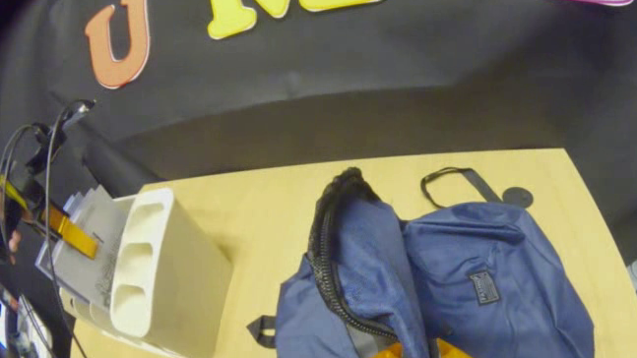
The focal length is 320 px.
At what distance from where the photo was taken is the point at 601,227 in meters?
0.380

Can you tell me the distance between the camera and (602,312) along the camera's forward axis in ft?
0.883

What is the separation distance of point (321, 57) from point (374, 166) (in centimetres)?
28.4

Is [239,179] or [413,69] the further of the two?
[239,179]

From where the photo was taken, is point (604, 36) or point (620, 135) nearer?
point (604, 36)

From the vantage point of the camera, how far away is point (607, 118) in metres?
0.447

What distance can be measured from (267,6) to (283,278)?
1.832ft

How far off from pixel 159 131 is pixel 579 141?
1.033 metres

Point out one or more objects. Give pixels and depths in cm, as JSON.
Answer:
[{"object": "schoolbag", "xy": [475, 290], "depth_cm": 33.2}]

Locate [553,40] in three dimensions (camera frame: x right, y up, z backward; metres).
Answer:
(0.366, 0.299, -0.407)

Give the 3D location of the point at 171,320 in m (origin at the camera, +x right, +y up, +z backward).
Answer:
(-0.212, -0.191, -0.362)

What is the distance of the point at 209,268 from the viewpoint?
0.493 m

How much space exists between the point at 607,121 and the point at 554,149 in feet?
0.488

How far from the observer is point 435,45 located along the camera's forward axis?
499 mm

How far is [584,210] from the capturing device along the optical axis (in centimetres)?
42.0

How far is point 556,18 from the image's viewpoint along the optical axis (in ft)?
1.237

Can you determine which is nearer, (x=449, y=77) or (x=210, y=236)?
(x=449, y=77)

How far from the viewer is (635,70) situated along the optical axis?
0.355 meters
